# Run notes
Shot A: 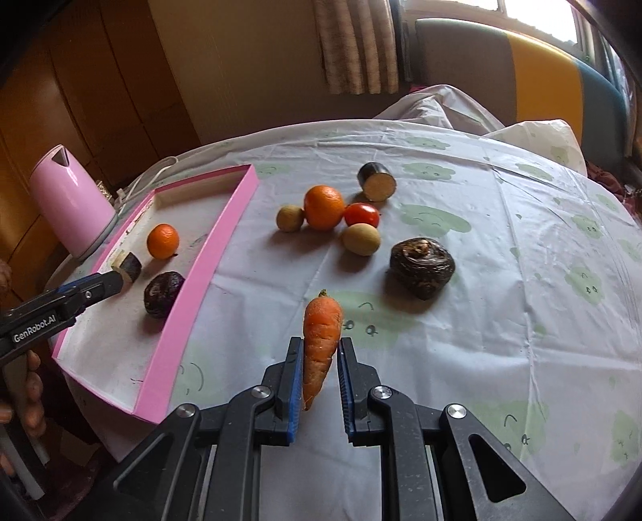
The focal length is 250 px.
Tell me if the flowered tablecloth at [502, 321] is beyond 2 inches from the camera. Yes
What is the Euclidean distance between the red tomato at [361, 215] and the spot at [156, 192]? Around 13.0 inches
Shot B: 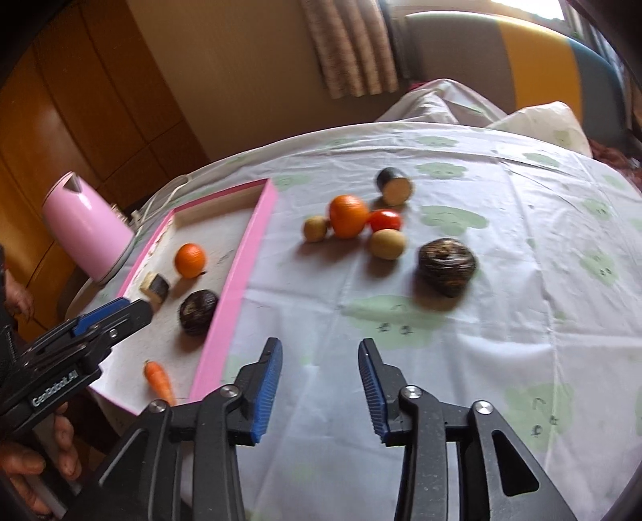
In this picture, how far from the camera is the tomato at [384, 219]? Around 8.1 inches
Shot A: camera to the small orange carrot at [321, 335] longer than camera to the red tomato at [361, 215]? No
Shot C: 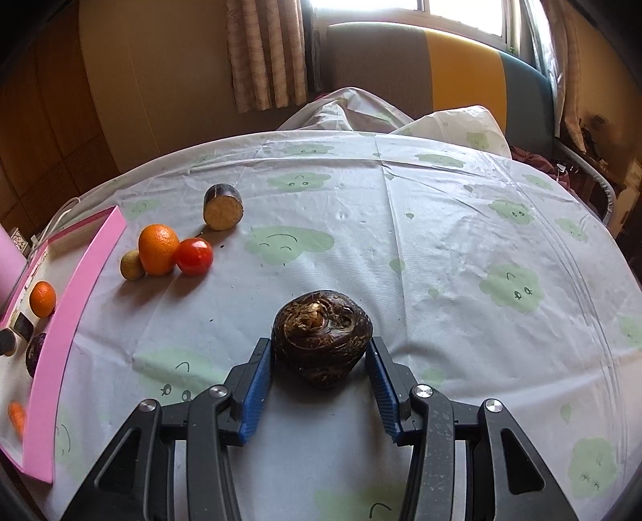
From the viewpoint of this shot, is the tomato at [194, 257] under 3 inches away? No
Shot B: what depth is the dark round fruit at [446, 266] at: Around 6.0 inches
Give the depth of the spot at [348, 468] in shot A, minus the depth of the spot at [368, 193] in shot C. -4.7 inches
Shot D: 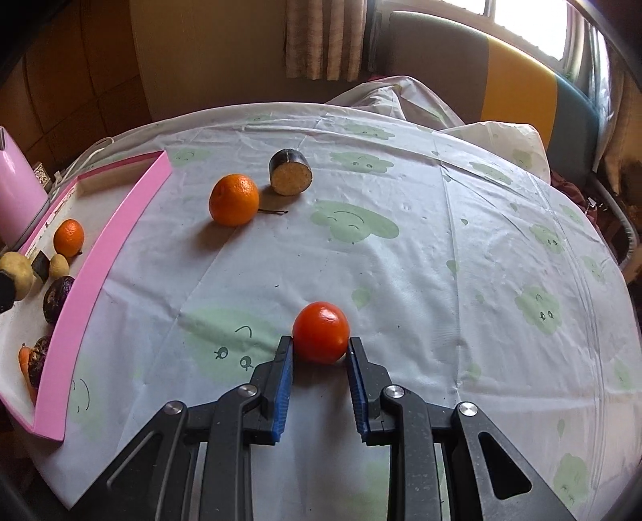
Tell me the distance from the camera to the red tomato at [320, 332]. Around 4.4 inches
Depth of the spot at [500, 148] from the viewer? Around 14.5 inches
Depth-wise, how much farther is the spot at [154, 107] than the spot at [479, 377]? Around 37.5 inches
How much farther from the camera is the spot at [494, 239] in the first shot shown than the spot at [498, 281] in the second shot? 1.0 inches
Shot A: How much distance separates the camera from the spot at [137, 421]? Around 5.0 inches
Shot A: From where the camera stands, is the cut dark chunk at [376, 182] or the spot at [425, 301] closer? The spot at [425, 301]
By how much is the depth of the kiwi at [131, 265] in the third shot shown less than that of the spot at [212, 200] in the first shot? 5.4 inches
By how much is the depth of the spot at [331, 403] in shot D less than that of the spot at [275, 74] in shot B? 33.1 inches
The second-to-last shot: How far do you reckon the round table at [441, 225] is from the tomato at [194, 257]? Around 7.7 inches
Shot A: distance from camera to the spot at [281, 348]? Around 6.1 inches
